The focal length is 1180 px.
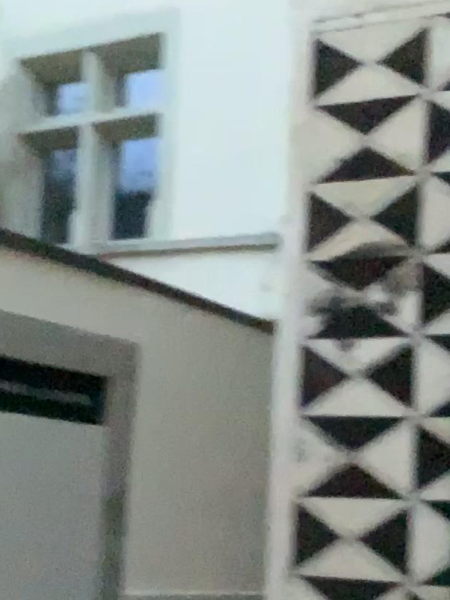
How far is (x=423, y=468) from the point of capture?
12.1 feet

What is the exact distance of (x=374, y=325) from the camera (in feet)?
12.6

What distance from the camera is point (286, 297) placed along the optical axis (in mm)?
4056

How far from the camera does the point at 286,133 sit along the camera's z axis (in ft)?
13.8

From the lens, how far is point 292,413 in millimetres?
3952

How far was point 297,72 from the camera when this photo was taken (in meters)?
4.19
